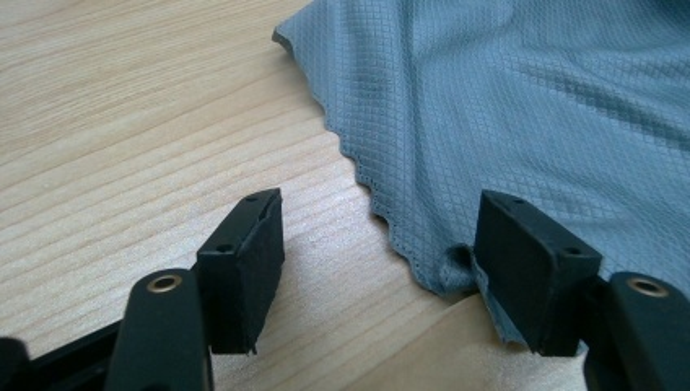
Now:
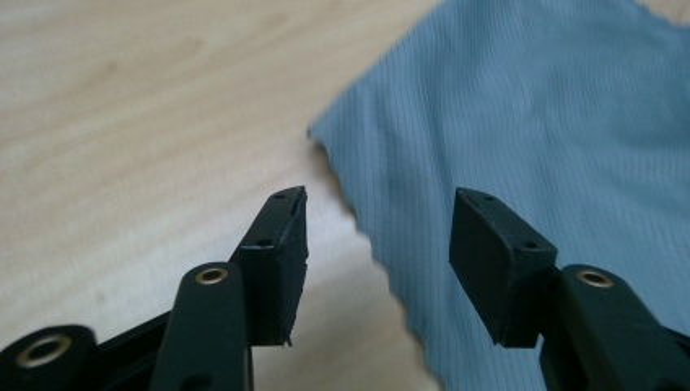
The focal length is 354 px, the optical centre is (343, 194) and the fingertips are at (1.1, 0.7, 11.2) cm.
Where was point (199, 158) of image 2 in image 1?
[163, 70]
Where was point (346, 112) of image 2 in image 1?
[314, 10]
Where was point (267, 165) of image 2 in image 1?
[233, 72]
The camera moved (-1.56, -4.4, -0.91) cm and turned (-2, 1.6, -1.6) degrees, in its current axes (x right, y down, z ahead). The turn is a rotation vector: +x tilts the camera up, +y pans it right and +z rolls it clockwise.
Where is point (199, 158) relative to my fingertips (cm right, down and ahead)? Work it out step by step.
Same point in image 1: (163, 70)
Lens distortion: small
Corrected for the turn = (163, 70) rotated by (2, -1.6, 1.6) degrees = (152, 49)
Disparity in y = 49 - 158 = -109 px
Pixels from centre = 49 - 194 = -145 px
Depth = (focal length * move down - pixels from centre * move ahead) / disparity = (354 * (-4.4) - (-145) * (-0.91)) / (-109) = (-1557.6 - 131.95) / (-109) = -1689.55 / (-109) = 15.5 cm
Right of the camera = (x - centre x) * depth / focal length = (199 - 343) * 15.5 / 354 = -6.3 cm
Down from the camera = (y - centre y) * depth / focal length = (158 - 194) * 15.5 / 354 = -1.6 cm
Offset = (right, down, depth) - fingertips = (-6.3, -1.6, 15.5) - (1.1, 0.7, 11.2) = (-7.4, -2.3, 4.3) cm
Would the fingertips close on that exact spot? no
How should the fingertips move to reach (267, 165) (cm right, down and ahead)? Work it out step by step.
Same point in image 1: (233, 72)
Lens distortion: small
Corrected for the turn = (233, 72) rotated by (2, -1.6, 1.6) degrees = (224, 54)
Disparity in y = 54 - 165 = -111 px
Pixels from centre = 54 - 194 = -140 px
Depth = (focal length * move down - pixels from centre * move ahead) / disparity = (354 * (-4.4) - (-140) * (-0.91)) / (-111) = (-1557.6 - 127.4) / (-111) = -1685 / (-111) = 15.2 cm
Right of the camera = (x - centre x) * depth / focal length = (267 - 343) * 15.2 / 354 = -3.3 cm
Down from the camera = (y - centre y) * depth / focal length = (165 - 194) * 15.2 / 354 = -1.2 cm
Offset = (right, down, depth) - fingertips = (-3.3, -1.2, 15.2) - (1.1, 0.7, 11.2) = (-4.4, -1.9, 4.0) cm
Would the fingertips close on that exact spot? no
